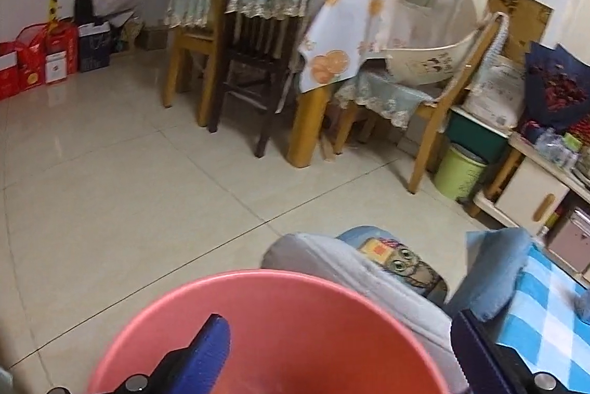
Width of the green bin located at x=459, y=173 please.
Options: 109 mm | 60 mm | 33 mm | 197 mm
197 mm
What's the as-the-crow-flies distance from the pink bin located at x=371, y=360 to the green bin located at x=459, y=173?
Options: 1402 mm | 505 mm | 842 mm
1402 mm
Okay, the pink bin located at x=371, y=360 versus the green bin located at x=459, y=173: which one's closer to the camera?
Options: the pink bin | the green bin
the pink bin
